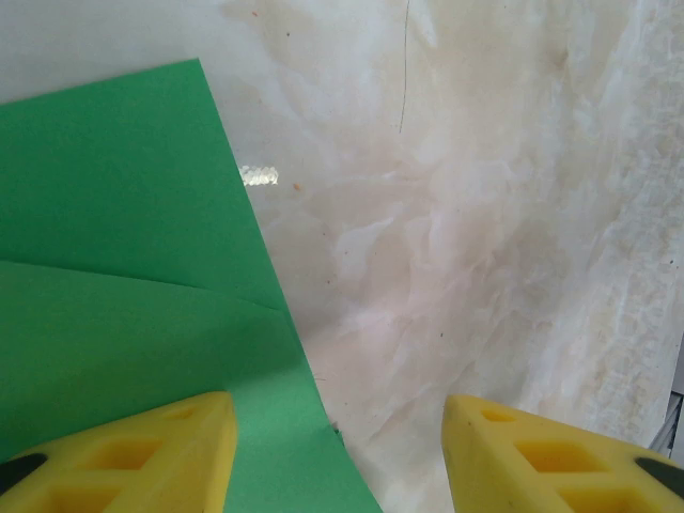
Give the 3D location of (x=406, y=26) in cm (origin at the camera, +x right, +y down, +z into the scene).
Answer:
(1.8, -6.0, 10.7)

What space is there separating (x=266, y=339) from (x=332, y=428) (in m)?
0.042

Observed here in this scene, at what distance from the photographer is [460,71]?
124 mm

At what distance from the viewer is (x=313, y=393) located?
0.109 m

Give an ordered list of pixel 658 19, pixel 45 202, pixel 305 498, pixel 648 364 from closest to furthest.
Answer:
pixel 45 202 → pixel 305 498 → pixel 658 19 → pixel 648 364

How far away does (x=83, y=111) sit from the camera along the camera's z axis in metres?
0.066

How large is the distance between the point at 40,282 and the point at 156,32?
0.149 ft

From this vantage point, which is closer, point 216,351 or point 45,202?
point 45,202

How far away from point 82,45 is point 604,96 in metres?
0.218

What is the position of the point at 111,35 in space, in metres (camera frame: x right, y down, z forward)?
(-0.036, -0.036, 0.066)

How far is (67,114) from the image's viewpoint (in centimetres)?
6.5

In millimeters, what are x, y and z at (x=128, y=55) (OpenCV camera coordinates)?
(-34, -34, 69)

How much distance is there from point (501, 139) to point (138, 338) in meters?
0.130

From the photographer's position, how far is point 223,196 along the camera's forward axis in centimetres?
8.4

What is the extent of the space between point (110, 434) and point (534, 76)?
16.9cm

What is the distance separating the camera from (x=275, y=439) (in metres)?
0.102

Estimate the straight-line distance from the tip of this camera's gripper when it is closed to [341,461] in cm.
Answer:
3.8

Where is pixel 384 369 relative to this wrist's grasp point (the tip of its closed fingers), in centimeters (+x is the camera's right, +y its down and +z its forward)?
(1.4, -0.1, 3.5)

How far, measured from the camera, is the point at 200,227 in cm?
8.1

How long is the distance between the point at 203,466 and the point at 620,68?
0.806ft

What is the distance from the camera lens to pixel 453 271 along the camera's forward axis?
14.3cm

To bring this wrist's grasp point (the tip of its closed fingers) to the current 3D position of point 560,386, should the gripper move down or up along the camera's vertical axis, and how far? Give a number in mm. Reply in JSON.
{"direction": "down", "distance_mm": 37}

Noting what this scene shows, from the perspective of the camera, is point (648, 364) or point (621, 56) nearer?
point (621, 56)

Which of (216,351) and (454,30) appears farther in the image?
(454,30)

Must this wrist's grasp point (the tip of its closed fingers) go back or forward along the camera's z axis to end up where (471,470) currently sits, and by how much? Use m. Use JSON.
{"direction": "back", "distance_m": 0.019}

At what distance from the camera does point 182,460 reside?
65 millimetres

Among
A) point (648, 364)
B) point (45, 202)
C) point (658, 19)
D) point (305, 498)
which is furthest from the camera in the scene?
point (648, 364)
